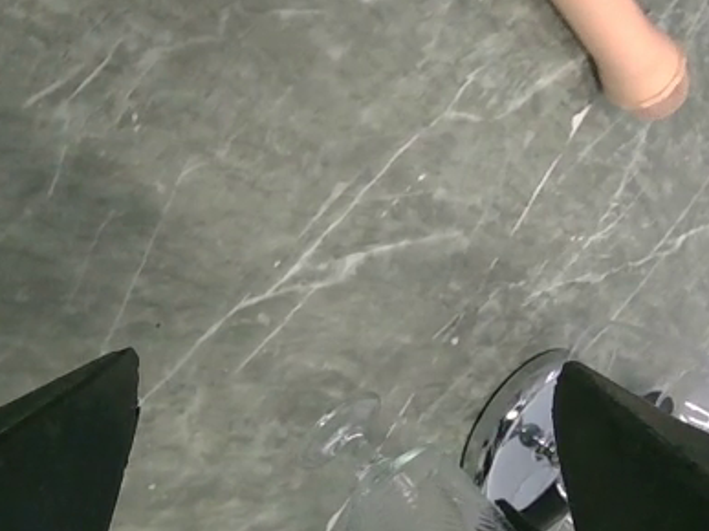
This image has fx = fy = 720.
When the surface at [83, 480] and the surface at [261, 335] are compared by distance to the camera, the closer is the surface at [83, 480].
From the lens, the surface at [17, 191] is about 10 inches away.
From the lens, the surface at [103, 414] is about 5 inches away.
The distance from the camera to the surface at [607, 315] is 23 inches.
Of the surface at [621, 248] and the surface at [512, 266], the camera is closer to the surface at [512, 266].
